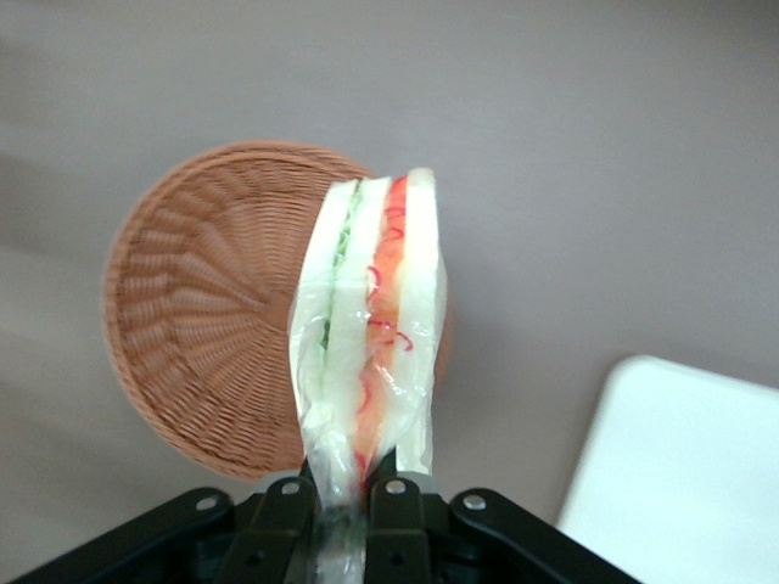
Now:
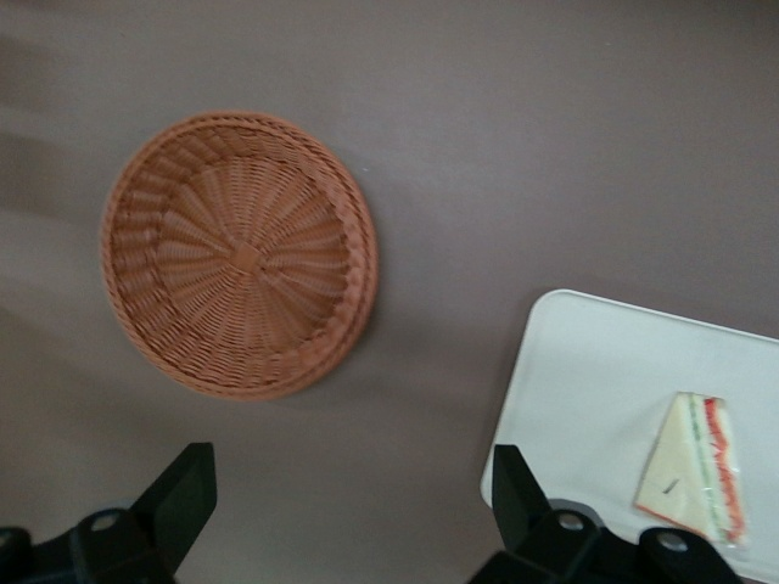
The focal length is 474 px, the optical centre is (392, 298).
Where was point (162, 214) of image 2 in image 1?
[178, 257]
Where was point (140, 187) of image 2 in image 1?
[155, 227]
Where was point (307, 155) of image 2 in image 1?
hidden
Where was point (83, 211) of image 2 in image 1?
[78, 247]
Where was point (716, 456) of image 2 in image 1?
out of view
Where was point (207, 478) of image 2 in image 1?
on the gripper
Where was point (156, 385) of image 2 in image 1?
[162, 454]
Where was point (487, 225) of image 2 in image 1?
[565, 283]
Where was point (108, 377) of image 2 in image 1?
[104, 444]
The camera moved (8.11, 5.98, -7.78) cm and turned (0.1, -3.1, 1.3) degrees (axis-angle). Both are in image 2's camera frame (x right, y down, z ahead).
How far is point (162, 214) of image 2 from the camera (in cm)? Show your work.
Match in image 1: (178, 257)
Lens distortion: small
Corrected for the turn = (178, 257) rotated by (-0.1, 3.1, -1.3) degrees = (207, 263)
Disparity in y = 263 - 214 = 49 px
Pixels from centre = 263 - 298 = -35 px
Depth = (focal length · move down - pixels from centre · move ahead) / disparity = (474 · 5.98 - (-35) · (-7.78)) / 49 = (2834.52 - 272.3) / 49 = 2562.22 / 49 = 52.3 cm
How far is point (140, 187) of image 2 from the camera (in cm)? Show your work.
Match in image 1: (155, 227)
Lens distortion: small
Corrected for the turn = (155, 227) rotated by (-0.1, 3.1, -1.3) degrees = (185, 235)
Disparity in y = 235 - 187 = 48 px
Pixels from centre = 235 - 298 = -63 px
Depth = (focal length · move down - pixels from centre · move ahead) / disparity = (474 · 5.98 - (-63) · (-7.78)) / 48 = (2834.52 - 490.14) / 48 = 2344.38 / 48 = 48.8 cm
